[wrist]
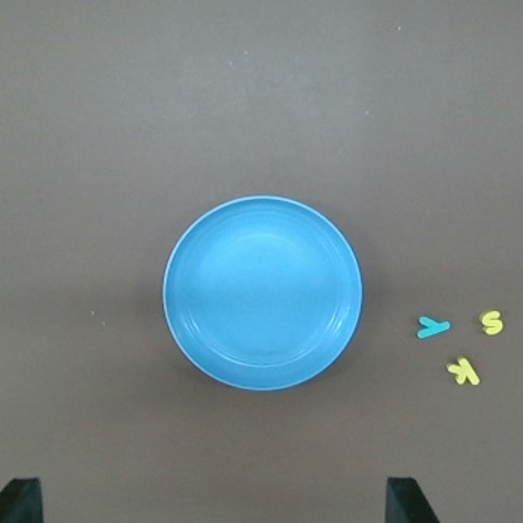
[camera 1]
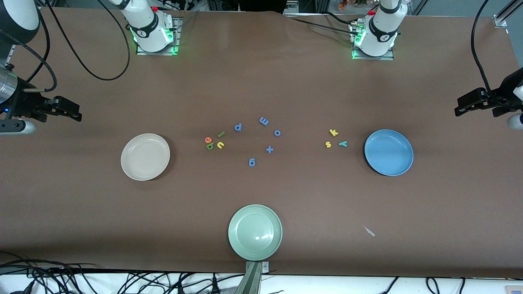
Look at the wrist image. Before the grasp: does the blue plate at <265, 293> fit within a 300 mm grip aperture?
Yes.

